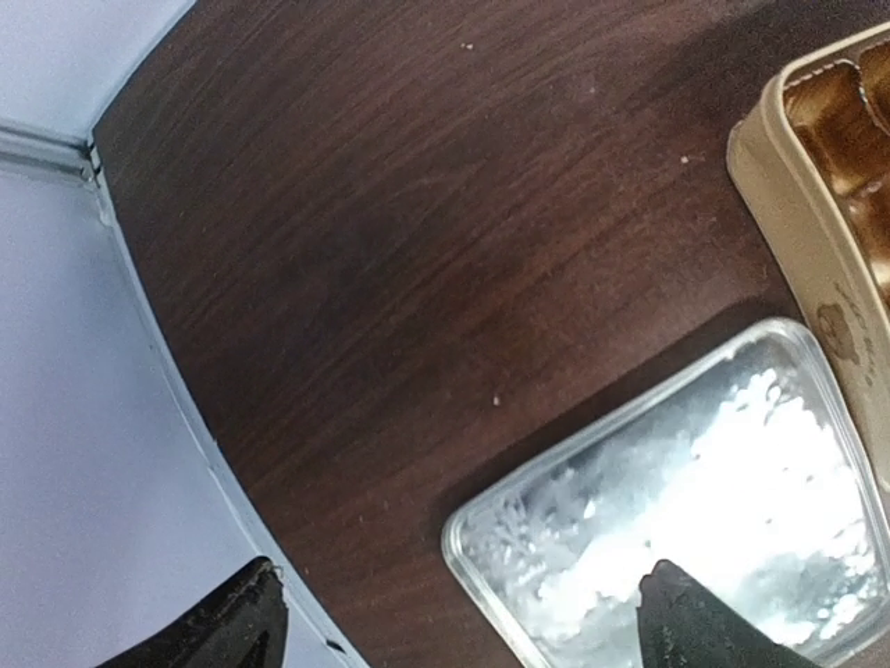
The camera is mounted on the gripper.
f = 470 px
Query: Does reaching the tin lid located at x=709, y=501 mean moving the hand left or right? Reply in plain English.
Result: Relative to my fingers, the tin lid located at x=709, y=501 is on my right.
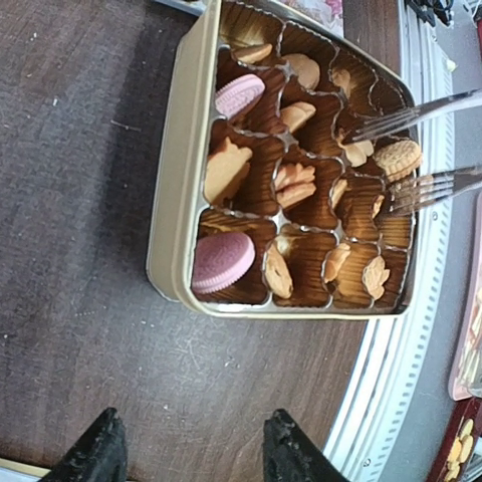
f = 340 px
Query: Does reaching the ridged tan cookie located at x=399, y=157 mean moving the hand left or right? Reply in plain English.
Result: Relative to my fingers, the ridged tan cookie located at x=399, y=157 is on my right.
